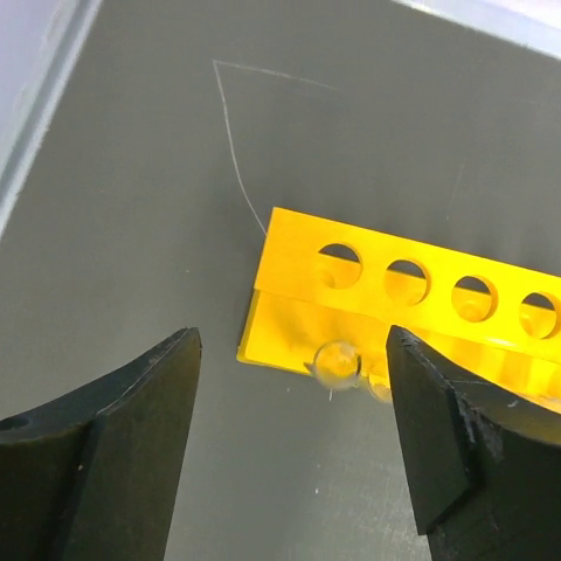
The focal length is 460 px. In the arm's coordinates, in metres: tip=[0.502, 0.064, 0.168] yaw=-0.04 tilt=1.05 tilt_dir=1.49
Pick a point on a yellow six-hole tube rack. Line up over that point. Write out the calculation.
Yellow six-hole tube rack: at (548, 338)
Spot straight below the gripper: (280, 350)
Gap right in the image ≈ 0.120 m
Gap up in the image ≈ 0.003 m
Image right, in the arm's axes = (cos(yaw), sin(yaw)) = (cos(-0.04), sin(-0.04)) = (0.999, -0.040)
Image up, in the arm's axes = (-sin(yaw), cos(yaw)) = (0.040, 0.999)
Move = gap right * image right + gap up * image up = 0.120 * (0.999, -0.040) + 0.003 * (0.040, 0.999) = (0.120, -0.002) m
Target = tip + move = (0.502, 0.064) + (0.120, -0.002) = (0.622, 0.062) m
Length of the move = sqrt(0.120^2 + (-0.002)^2) = 0.120 m
Lined up before the move (within 0.02 m)? 0.120 >= 0.02, so no
